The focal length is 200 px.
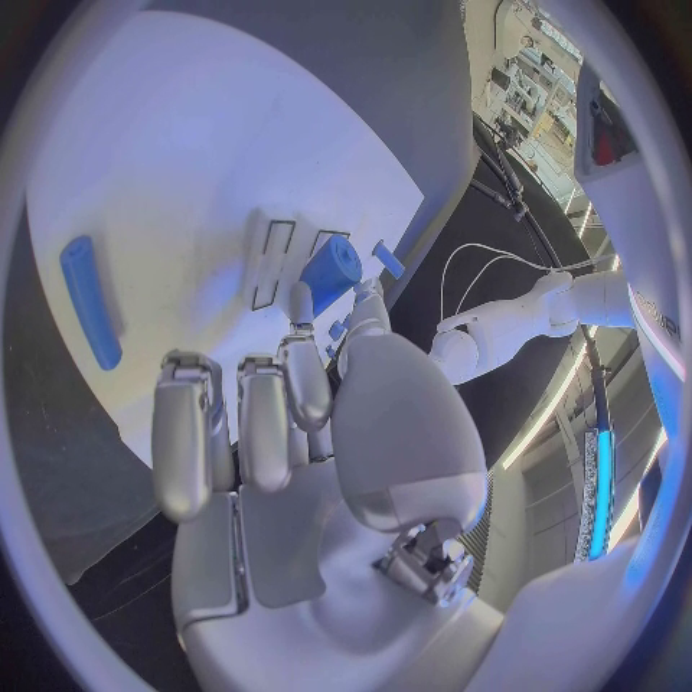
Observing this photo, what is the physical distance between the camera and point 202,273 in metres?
0.092

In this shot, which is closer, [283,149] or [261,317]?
[283,149]

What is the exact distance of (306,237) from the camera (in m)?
0.123

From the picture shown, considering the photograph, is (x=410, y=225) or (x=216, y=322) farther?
(x=410, y=225)

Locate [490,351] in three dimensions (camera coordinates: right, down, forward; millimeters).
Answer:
(304, 9, 322)

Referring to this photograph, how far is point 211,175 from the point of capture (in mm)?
64

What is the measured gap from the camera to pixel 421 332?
785mm

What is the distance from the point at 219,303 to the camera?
0.381 ft

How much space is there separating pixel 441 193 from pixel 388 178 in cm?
26.1

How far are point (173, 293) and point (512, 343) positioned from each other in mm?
499

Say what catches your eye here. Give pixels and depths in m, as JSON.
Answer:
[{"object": "rectangular slot outlines", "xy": [274, 255], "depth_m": 0.116}]

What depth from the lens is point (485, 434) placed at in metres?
0.847

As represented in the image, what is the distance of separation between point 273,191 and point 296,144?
0.025m

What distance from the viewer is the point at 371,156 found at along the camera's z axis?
0.436ft

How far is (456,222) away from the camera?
576mm

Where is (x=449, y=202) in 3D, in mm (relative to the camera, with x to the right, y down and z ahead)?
(298, -312, 427)

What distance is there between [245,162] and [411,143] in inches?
7.07
